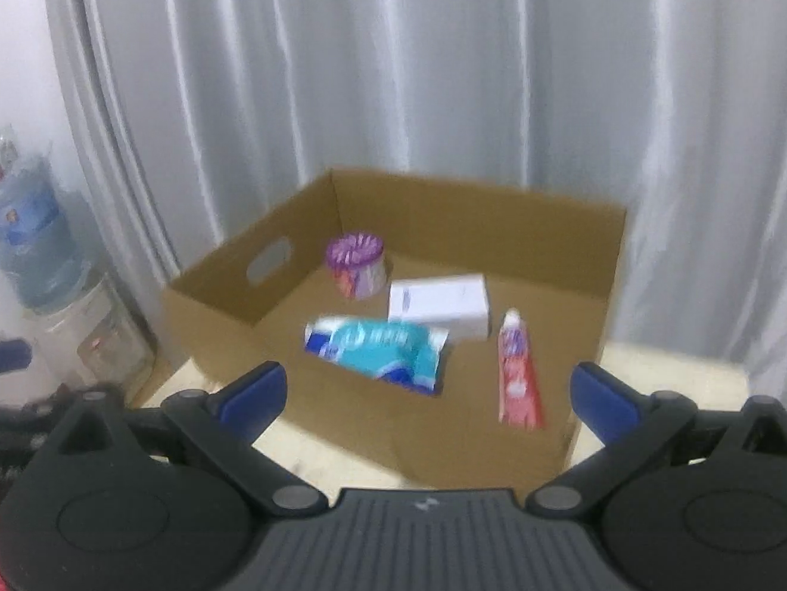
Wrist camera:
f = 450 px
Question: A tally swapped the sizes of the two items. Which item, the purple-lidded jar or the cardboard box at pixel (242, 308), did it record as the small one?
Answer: The cardboard box.

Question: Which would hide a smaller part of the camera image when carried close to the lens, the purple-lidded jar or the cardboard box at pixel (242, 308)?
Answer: The purple-lidded jar.

